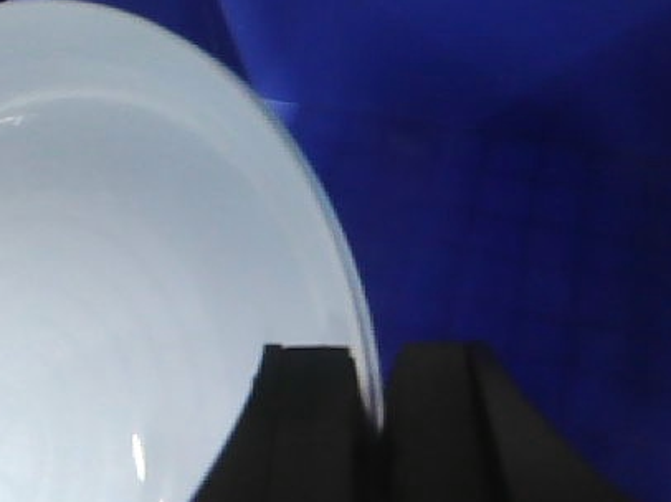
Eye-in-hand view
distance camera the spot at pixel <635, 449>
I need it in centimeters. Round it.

40 cm

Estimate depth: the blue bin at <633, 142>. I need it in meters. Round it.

0.50 m

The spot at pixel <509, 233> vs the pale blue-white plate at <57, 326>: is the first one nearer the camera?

No

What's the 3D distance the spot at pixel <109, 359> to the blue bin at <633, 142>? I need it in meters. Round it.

0.42 m

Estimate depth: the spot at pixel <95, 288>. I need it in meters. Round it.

0.16 m

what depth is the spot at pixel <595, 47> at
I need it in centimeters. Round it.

45 cm

